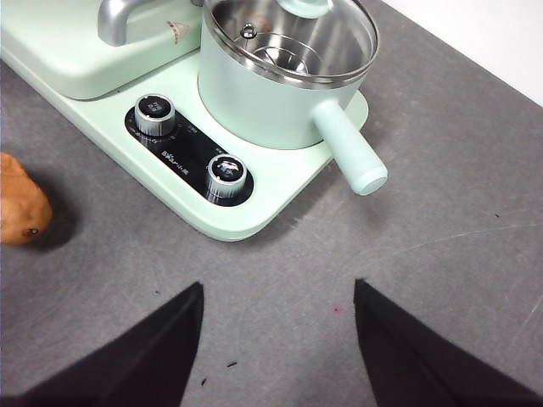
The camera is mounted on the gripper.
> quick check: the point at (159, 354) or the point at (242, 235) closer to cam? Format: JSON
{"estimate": "point at (159, 354)"}
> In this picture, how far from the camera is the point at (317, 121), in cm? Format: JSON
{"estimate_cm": 33}
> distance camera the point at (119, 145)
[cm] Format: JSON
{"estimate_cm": 33}
